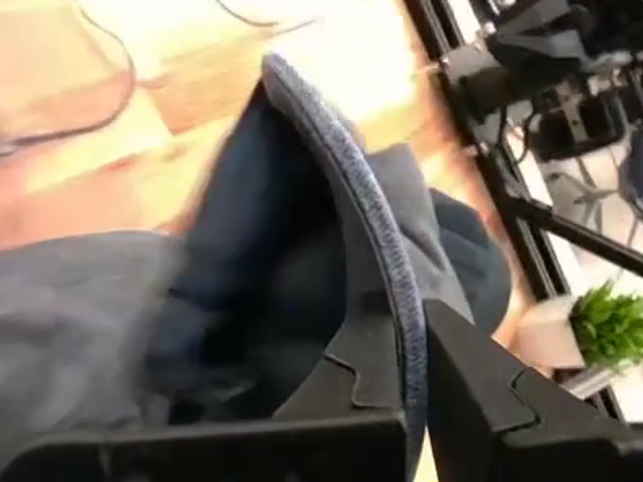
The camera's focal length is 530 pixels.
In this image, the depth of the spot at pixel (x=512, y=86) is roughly 0.579m.
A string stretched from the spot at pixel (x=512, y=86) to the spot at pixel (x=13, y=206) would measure 0.503m.
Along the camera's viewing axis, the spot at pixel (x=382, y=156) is 0.392m out.
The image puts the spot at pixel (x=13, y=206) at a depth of 0.279m.
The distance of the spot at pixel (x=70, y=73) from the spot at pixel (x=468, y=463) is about 0.318m.
